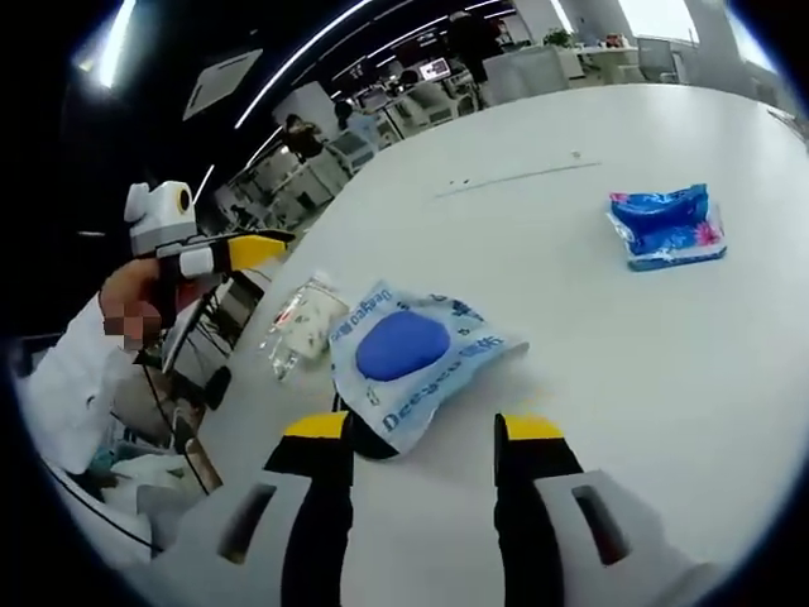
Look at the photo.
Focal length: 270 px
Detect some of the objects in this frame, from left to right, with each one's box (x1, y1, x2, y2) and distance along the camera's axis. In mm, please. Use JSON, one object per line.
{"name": "clear plastic packet", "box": [259, 273, 349, 381], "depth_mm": 290}
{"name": "office chair", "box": [327, 130, 375, 176], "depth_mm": 2584}
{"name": "light blue plastic wrapper", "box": [330, 282, 527, 454], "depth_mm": 142}
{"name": "blue oval soap", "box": [355, 311, 450, 382], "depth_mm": 210}
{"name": "computer monitor", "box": [360, 89, 388, 113], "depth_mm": 2775}
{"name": "office chair", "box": [408, 82, 477, 126], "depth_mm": 2276}
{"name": "computer monitor", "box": [418, 58, 451, 81], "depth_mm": 2350}
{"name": "office chair", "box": [442, 68, 475, 99], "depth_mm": 2340}

